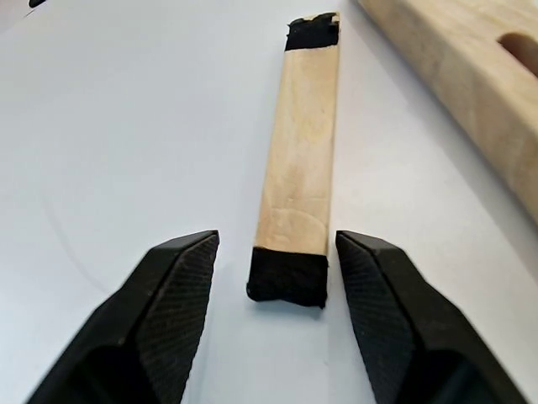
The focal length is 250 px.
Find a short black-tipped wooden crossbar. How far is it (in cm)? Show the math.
Position in the image: (298, 168)
Edges: (268, 157), (332, 160)
Span in pixels = sqrt((332 - 268)^2 + (160 - 157)^2) = 64 px
Real span ≈ 2.7 cm
Depth = focal length * real span / span in pixels = 250 * 2.7 / 64 = 10.5 cm
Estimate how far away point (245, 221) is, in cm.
11.6
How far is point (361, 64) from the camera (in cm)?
13.9
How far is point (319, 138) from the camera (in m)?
0.106
